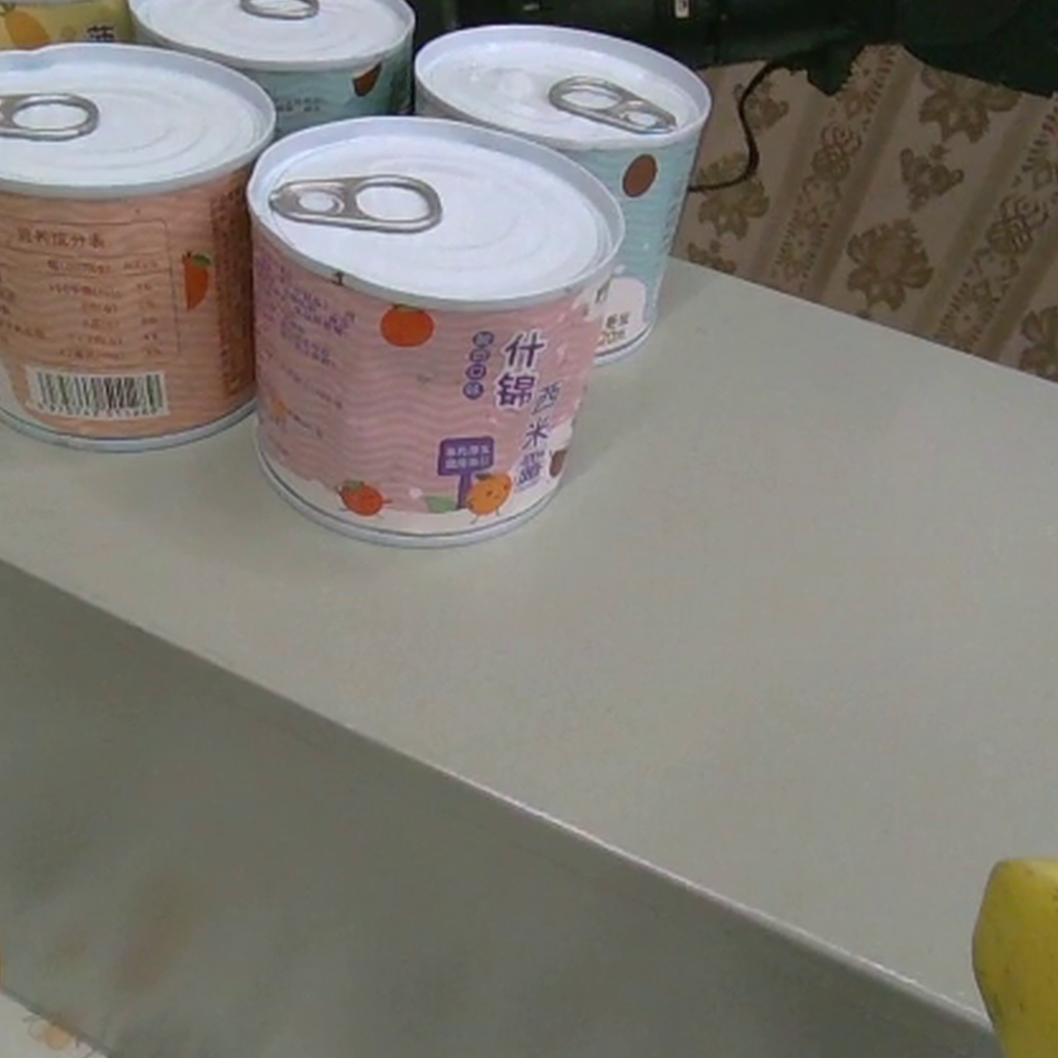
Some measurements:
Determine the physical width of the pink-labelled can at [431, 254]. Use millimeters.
68 millimeters
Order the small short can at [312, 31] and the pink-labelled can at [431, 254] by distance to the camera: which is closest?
The pink-labelled can
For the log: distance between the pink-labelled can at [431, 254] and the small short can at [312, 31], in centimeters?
11.5 centimeters
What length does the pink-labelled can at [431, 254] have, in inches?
3.8 inches
